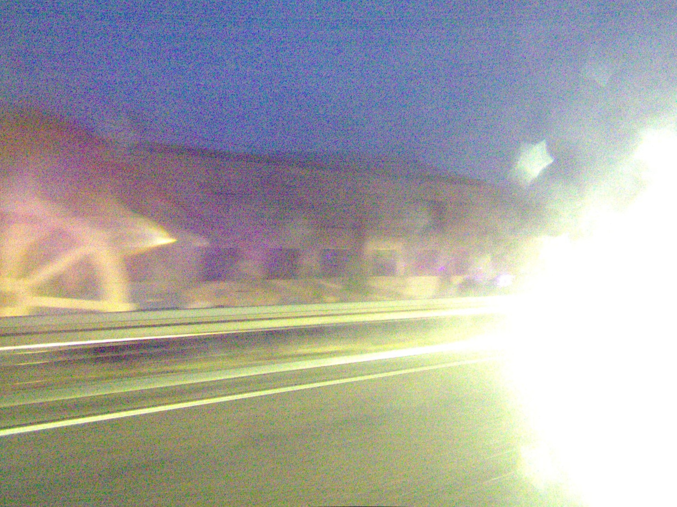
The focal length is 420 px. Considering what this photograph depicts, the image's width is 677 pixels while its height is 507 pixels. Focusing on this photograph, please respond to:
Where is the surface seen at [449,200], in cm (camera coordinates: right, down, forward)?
(1169, -539, 4320)

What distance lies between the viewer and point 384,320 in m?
6.81

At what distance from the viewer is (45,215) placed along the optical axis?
96.1 feet

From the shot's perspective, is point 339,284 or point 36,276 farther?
point 339,284

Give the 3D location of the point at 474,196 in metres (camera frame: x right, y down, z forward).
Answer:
(14.89, -5.99, 44.62)

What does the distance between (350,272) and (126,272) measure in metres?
18.2

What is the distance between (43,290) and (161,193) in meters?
9.89

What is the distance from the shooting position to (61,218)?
29727mm

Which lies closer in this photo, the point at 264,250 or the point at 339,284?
the point at 264,250

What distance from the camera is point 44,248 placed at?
2937 cm

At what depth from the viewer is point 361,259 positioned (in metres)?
39.2

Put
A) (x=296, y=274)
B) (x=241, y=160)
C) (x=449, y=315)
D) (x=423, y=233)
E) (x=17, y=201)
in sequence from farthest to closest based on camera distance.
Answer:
(x=423, y=233) > (x=296, y=274) > (x=241, y=160) > (x=17, y=201) > (x=449, y=315)

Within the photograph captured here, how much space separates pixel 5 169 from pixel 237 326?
31.1 meters

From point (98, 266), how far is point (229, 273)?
9.01m

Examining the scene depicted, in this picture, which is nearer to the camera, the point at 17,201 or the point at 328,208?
the point at 17,201

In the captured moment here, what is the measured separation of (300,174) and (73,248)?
17.5m

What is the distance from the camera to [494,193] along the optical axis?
4573cm

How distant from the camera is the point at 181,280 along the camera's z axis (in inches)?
1296

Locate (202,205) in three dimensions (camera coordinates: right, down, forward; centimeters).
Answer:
(-1059, -364, 3331)

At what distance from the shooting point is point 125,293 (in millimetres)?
31406

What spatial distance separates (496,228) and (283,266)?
25.3 meters

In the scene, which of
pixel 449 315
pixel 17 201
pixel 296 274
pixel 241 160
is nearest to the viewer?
pixel 449 315

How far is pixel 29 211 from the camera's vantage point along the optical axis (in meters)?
29.0
